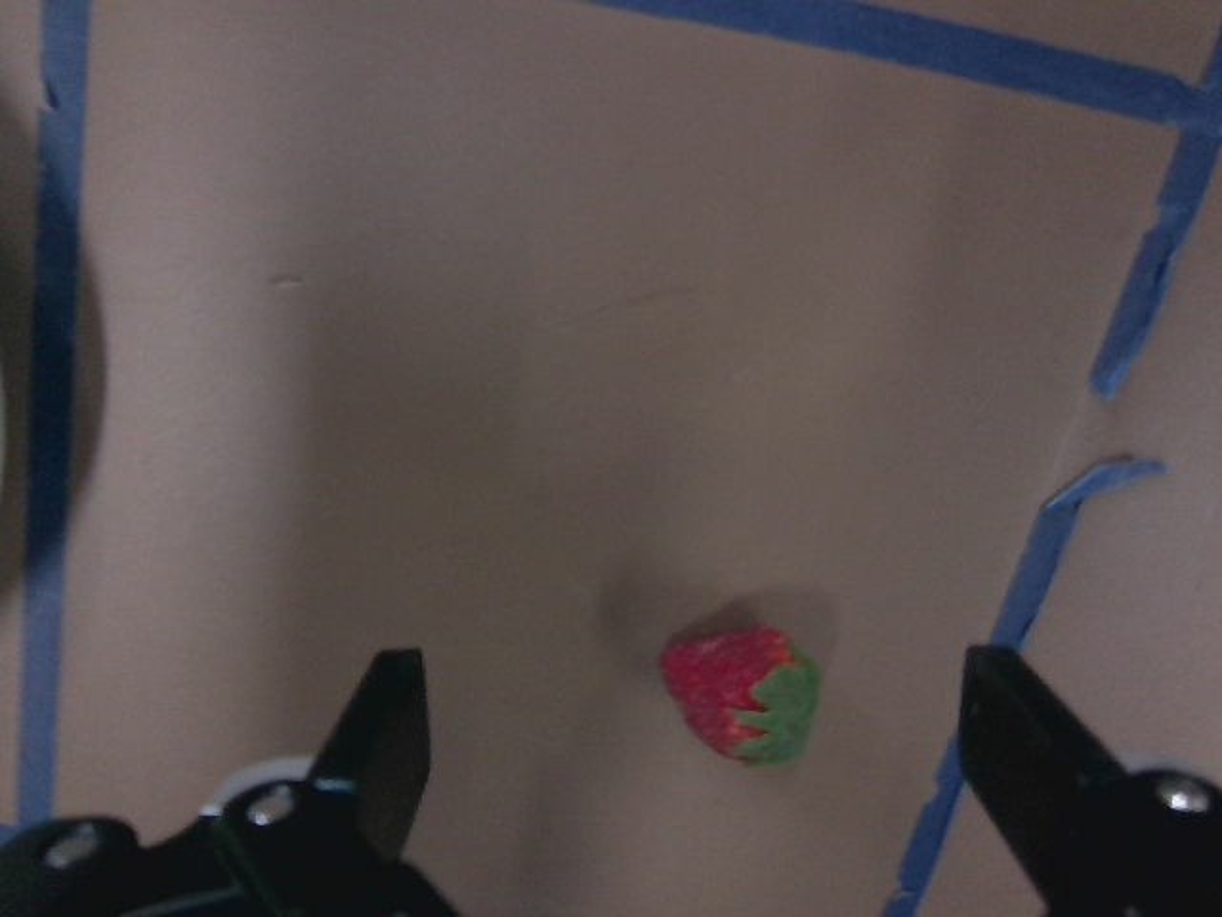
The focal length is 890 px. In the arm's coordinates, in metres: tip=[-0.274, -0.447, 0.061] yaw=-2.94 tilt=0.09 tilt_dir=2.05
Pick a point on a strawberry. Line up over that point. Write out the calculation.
Strawberry: at (745, 688)
Spot straight below the gripper: (673, 544)
Offset right in the picture: about 0.014 m
Offset up in the picture: about -0.023 m
Picture right, in the arm's axes = (cos(yaw), sin(yaw)) = (cos(-2.94), sin(-2.94)) = (-0.980, -0.200)
Picture up, in the arm's axes = (-sin(yaw), cos(yaw)) = (0.200, -0.980)
Move = offset right * picture right + offset up * picture up = 0.014 * (-0.980, -0.200) + (-0.023) * (0.200, -0.980) = (-0.018, 0.020) m
Target = tip + move = (-0.274, -0.447) + (-0.018, 0.020) = (-0.292, -0.427) m
Distance to move = sqrt((-0.018)^2 + 0.020^2) = 0.027 m
Lined up before moving (within 0.02 m)? 0.027 >= 0.02, so no
